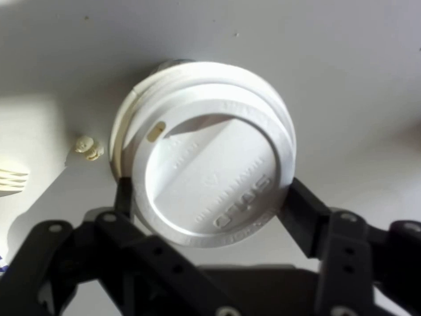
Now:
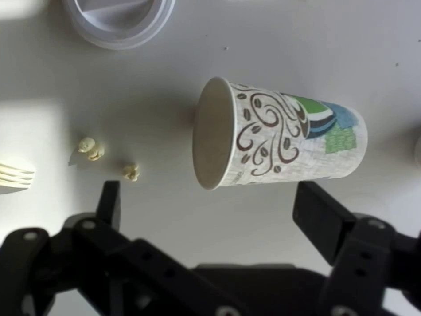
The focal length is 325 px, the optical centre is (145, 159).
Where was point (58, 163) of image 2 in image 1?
[53, 164]
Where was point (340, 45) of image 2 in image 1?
[360, 29]
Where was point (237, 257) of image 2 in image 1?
[245, 254]
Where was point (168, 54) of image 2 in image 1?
[172, 43]
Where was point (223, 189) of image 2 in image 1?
hidden
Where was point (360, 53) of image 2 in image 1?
[381, 38]
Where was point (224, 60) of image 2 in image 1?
[233, 48]
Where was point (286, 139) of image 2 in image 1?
moved
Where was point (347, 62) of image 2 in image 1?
[366, 48]
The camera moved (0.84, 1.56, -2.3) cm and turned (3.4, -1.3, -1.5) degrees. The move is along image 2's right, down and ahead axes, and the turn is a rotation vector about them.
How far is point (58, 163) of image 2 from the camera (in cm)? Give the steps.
Same point in image 1: (53, 164)
Lens distortion: small
Without the rotation = (53, 164) rotated by (-3.4, 1.3, 1.5) degrees = (60, 181)
Disparity in y = 181 − 163 = 18 px
Pixels from centre = 181 − 159 = 22 px
Depth = (focal length × move down − pixels from centre × move ahead) ÷ disparity = (325 × 1.56 − 22 × (-2.3)) ÷ 18 = (507 − (-50.6)) ÷ 18 = 557.6 ÷ 18 = 31.0 cm
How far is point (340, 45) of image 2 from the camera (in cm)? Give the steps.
Same point in image 1: (360, 29)
Lens distortion: small
Without the rotation = (360, 29) rotated by (-3.4, 1.3, 1.5) degrees = (369, 55)
Disparity in x = 369 − 340 = 29 px
Pixels from centre = 369 − 145 = 224 px
Depth = (focal length × move right − pixels from centre × move ahead) ÷ disparity = (325 × 0.84 − 224 × (-2.3)) ÷ 29 = (273 − (-515.2)) ÷ 29 = 788.2 ÷ 29 = 27.2 cm
